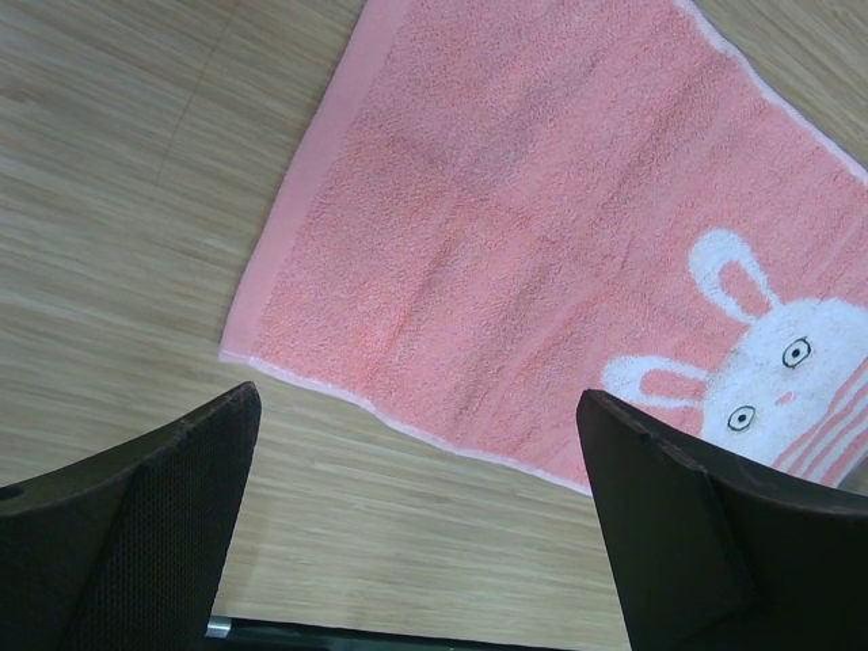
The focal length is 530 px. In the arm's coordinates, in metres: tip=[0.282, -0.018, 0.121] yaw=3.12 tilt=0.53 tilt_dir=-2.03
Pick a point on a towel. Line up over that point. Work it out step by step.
Towel: at (547, 200)
Going straight down, the gripper lands at: (367, 277)
Gap right in the picture ≈ 0.086 m
Gap up in the picture ≈ 0.033 m
Picture right, in the arm's axes = (cos(yaw), sin(yaw)) = (cos(3.12), sin(3.12)) = (-1.000, 0.022)
Picture up, in the arm's axes = (-sin(yaw), cos(yaw)) = (-0.022, -1.000)
Move = gap right * picture right + gap up * picture up = 0.086 * (-1.000, 0.022) + 0.033 * (-0.022, -1.000) = (-0.087, -0.031) m
Target = tip + move = (0.282, -0.018) + (-0.087, -0.031) = (0.195, -0.049) m
Length of the move = sqrt((-0.087)^2 + (-0.031)^2) = 0.092 m
Lined up before moving (within 0.02 m)? 0.092 >= 0.02, so no
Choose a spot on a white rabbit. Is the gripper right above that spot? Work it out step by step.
White rabbit: at (776, 385)
Going straight down, the gripper lands at: (367, 277)
Gap right in the picture ≈ 0.264 m
Gap up in the picture ≈ -0.093 m
Picture right, in the arm's axes = (cos(yaw), sin(yaw)) = (cos(3.12), sin(3.12)) = (-1.000, 0.022)
Picture up, in the arm's axes = (-sin(yaw), cos(yaw)) = (-0.022, -1.000)
Move = gap right * picture right + gap up * picture up = 0.264 * (-1.000, 0.022) + (-0.093) * (-0.022, -1.000) = (-0.262, 0.099) m
Target = tip + move = (0.282, -0.018) + (-0.262, 0.099) = (0.020, 0.081) m
Length of the move = sqrt((-0.262)^2 + 0.099^2) = 0.280 m
Lined up (within 0.02 m)? 0.280 >= 0.02, so no
